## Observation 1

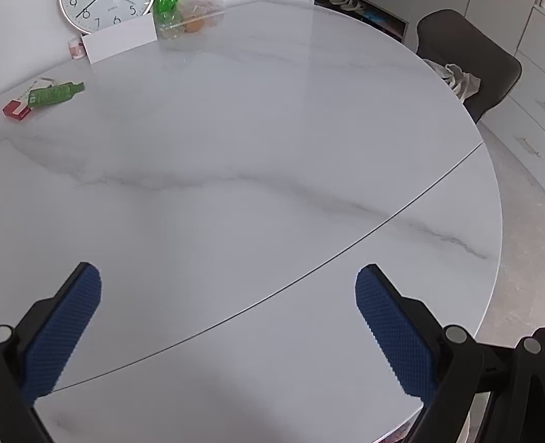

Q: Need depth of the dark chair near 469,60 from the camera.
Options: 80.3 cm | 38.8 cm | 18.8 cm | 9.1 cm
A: 80.3 cm
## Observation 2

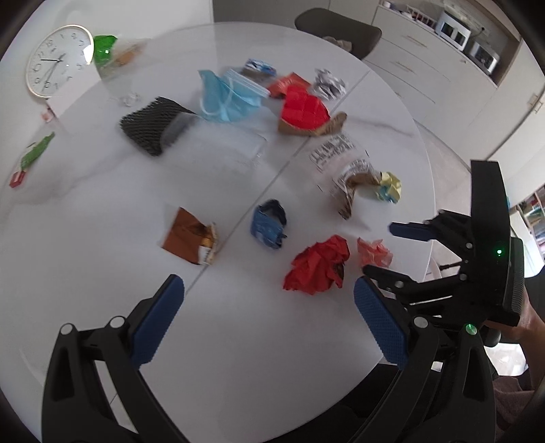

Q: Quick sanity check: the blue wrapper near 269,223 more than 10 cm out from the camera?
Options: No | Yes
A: Yes
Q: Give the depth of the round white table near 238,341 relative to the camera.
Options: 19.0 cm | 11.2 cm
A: 19.0 cm
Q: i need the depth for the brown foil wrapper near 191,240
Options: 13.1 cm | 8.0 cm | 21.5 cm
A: 21.5 cm
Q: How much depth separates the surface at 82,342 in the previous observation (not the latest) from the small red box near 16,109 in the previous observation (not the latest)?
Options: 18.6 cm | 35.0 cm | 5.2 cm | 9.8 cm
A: 18.6 cm
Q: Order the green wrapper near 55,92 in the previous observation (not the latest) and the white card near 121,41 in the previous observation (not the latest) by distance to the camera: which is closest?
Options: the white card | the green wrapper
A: the green wrapper
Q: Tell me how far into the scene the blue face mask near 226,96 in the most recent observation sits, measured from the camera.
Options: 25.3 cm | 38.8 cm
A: 25.3 cm
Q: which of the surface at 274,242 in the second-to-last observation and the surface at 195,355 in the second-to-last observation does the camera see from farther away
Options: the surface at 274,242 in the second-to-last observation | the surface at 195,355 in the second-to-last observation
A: the surface at 274,242 in the second-to-last observation
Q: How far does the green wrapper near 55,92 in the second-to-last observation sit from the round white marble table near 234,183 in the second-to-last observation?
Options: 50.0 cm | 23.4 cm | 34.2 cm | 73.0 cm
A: 50.0 cm
